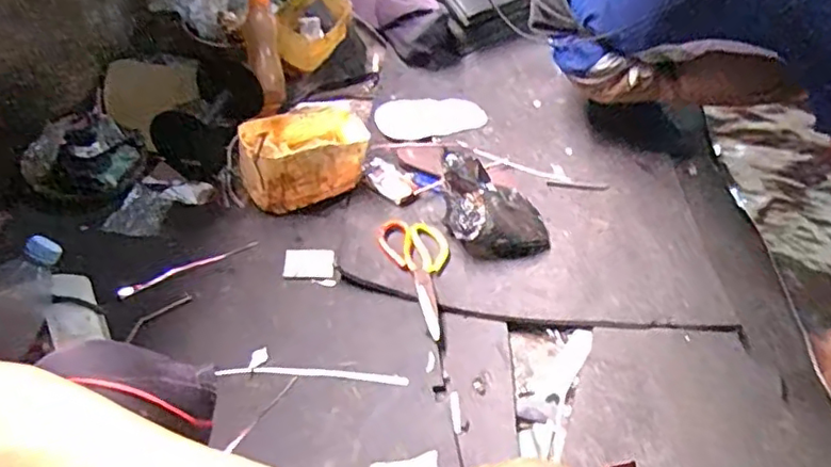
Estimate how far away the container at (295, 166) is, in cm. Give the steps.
Opposite edges: (237, 144), (369, 144)
True size: about 21.3 cm
Size in pixels = 369 - 237 = 132 px
Focal length: about 640 px
Distance from the camera = focal length * true size / size in pixels = 640 * 21.3 / 132 = 103.3 cm
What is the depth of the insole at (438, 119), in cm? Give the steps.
Opposite edges: (374, 121), (488, 116)
True size: about 22.6 cm
Size in pixels = sqrt((488 - 374)^2 + (121 - 116)^2) = 114 px
Distance from the camera = focal length * true size / size in pixels = 640 * 22.6 / 114 = 126.9 cm
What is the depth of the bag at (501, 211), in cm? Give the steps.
Opposite edges: (441, 159), (549, 247)
True size: about 23.1 cm
Size in pixels = sqrt((549 - 441)^2 + (247 - 159)^2) = 139 px
Distance from the camera = focal length * true size / size in pixels = 640 * 23.1 / 139 = 106.4 cm
